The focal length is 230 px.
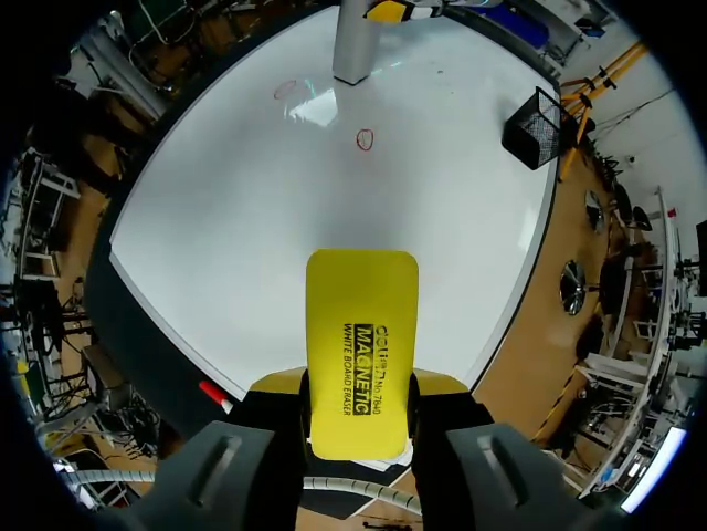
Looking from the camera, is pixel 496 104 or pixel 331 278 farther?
pixel 496 104

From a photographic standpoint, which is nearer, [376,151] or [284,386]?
[284,386]

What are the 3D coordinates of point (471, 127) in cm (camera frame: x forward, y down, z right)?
(26.1, -20.5, 16.1)

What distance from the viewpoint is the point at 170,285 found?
0.753 feet

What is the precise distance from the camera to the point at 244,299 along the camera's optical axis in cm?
23.5

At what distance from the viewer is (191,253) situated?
0.234m

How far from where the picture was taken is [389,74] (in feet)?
0.855

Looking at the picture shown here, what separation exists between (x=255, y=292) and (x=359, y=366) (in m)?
0.184

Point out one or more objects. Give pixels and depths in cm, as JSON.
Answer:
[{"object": "eraser", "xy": [362, 343], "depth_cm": 9.2}]

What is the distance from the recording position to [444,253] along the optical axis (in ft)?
0.813

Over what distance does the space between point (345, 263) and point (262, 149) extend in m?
0.240

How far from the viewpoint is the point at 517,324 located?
0.846ft

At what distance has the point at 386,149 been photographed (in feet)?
0.826

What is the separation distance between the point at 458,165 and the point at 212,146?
1.091 ft

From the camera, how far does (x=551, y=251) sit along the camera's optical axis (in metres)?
0.266

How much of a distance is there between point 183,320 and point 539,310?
1.588ft

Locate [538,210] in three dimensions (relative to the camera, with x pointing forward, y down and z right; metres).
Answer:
(0.260, -0.088, 0.264)
